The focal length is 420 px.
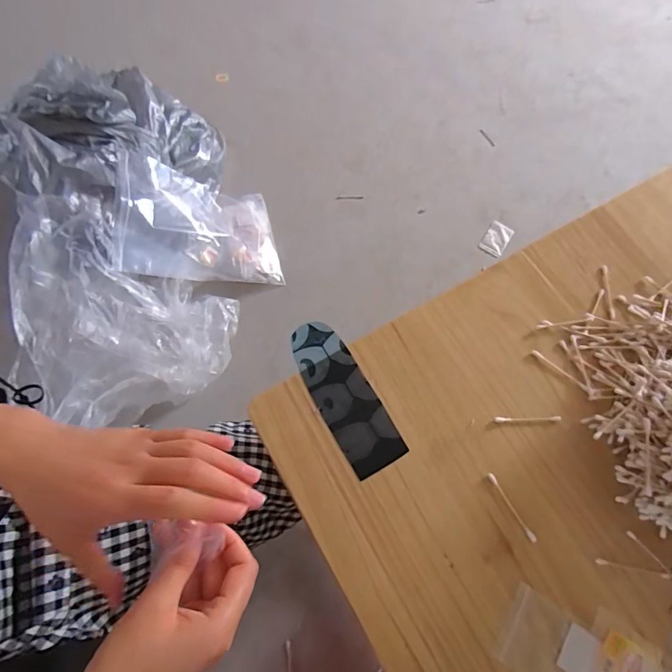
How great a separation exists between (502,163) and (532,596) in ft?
3.72

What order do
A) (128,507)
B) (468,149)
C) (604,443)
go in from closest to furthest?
(128,507)
(604,443)
(468,149)

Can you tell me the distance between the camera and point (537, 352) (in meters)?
0.47

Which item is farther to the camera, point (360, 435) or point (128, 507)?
point (360, 435)

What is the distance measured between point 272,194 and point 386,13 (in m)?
0.81

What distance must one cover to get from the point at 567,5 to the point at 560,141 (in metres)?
0.59

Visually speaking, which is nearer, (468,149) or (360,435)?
(360,435)

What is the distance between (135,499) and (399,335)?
1.008ft

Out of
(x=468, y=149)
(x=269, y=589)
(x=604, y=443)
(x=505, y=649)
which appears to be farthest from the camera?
(x=468, y=149)

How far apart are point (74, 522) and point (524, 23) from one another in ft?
5.74

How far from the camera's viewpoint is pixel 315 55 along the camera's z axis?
129.6cm

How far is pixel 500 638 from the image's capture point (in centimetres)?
37.2

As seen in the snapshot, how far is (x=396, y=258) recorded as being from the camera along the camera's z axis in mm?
1060

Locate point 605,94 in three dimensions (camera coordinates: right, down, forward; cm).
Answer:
(84.2, -75.5, 129.6)

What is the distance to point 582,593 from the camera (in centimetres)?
38.4

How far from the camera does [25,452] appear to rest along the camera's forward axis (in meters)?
0.28

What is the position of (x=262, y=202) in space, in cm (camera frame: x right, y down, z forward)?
(-19.4, -35.2, 109.7)

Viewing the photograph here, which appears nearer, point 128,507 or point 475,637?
point 128,507

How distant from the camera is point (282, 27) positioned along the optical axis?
1.36 metres

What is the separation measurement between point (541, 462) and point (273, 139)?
44.62 inches

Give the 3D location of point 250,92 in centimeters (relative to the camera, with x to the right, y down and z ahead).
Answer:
(-25.9, -73.7, 125.6)

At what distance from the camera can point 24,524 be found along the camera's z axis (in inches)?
14.13

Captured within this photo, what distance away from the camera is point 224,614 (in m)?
0.26
